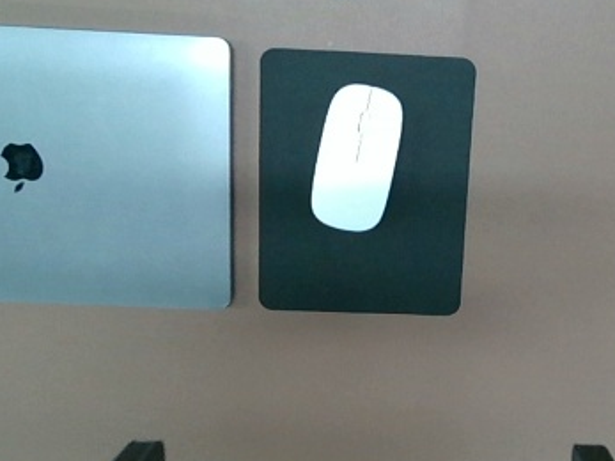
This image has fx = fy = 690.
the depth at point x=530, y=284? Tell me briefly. Roughly 547 mm.
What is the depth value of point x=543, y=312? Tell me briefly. Looks like 552 mm.
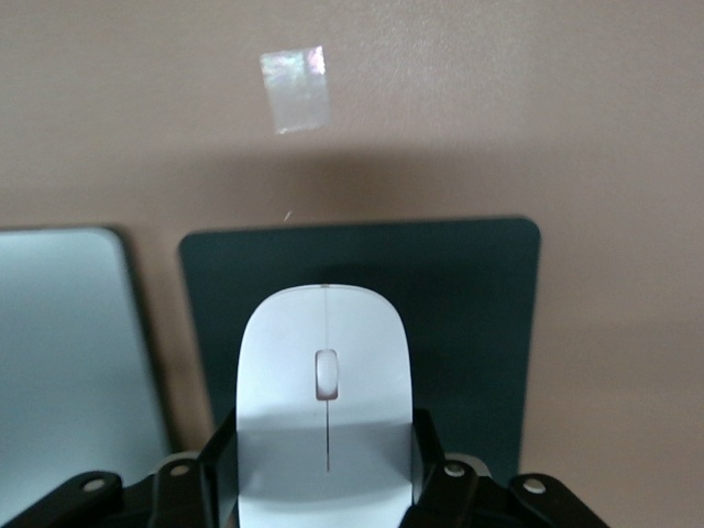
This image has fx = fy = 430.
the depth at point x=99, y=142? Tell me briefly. Roughly 177 mm.
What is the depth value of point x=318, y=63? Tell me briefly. Looks like 166 mm.
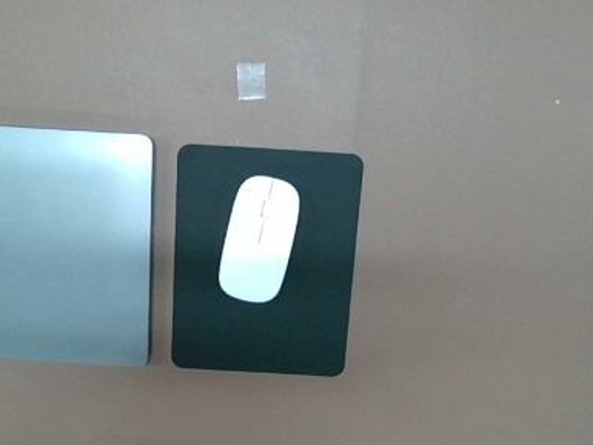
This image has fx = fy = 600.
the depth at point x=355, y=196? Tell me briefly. Roughly 540 mm.
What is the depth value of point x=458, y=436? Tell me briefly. Looks like 580 mm.
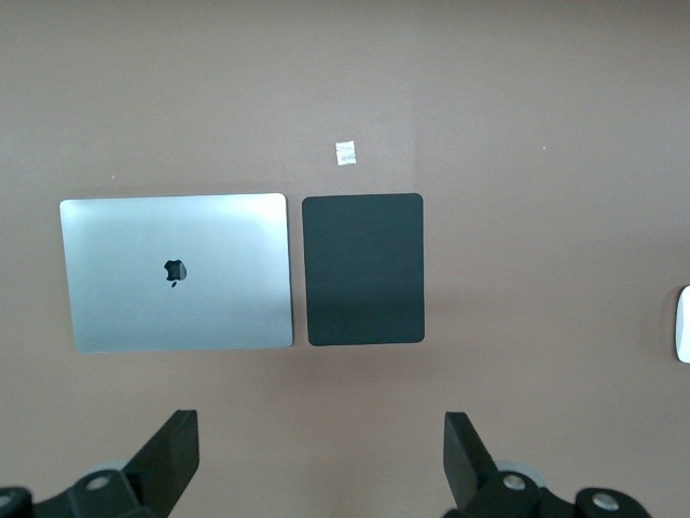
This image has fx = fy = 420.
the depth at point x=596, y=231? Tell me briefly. Roughly 568 mm.
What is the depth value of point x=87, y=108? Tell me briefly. Looks like 548 mm.
